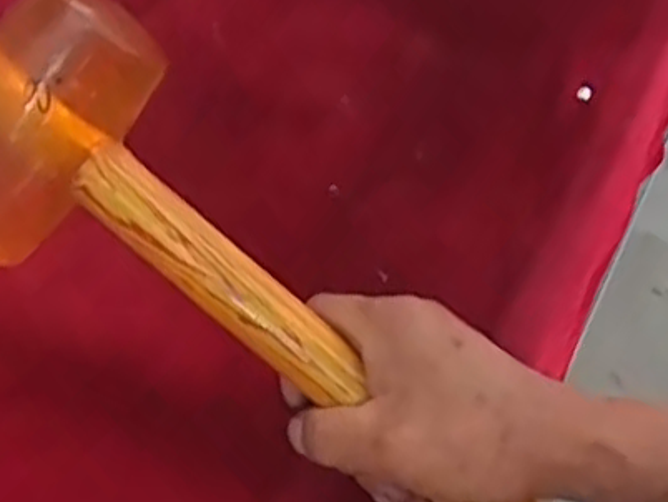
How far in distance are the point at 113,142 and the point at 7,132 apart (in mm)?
44

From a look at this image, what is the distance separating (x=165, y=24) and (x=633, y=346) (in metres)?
0.83

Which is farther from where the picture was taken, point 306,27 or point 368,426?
point 306,27

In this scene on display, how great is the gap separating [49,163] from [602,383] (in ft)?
3.35

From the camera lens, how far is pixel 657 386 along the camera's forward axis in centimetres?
129.0

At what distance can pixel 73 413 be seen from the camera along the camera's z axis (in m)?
0.46

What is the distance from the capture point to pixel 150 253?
0.42 meters

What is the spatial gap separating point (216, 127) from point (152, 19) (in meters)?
0.10

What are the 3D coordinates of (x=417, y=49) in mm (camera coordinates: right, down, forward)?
(51, -122, 595)

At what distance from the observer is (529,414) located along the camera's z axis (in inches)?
15.38

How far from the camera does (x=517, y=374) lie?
0.40 metres

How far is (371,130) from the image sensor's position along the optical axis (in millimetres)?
569

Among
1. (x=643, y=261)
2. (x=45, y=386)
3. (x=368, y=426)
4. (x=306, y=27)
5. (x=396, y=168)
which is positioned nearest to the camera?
(x=368, y=426)

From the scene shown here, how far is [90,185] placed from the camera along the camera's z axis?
1.362 feet

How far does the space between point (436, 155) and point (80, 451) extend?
25.3 centimetres

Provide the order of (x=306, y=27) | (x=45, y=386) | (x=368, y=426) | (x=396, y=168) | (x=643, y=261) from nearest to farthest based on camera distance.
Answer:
(x=368, y=426) → (x=45, y=386) → (x=396, y=168) → (x=306, y=27) → (x=643, y=261)

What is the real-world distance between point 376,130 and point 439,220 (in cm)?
6.7

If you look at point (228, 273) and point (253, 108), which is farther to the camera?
point (253, 108)

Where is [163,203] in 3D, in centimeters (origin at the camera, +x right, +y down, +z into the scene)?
(-7.4, -2.0, 42.1)

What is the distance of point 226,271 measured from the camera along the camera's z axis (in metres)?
0.42

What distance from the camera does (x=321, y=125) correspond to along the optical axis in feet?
1.89

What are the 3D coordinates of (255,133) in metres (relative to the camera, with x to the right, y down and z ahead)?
(-0.048, -0.071, 0.596)
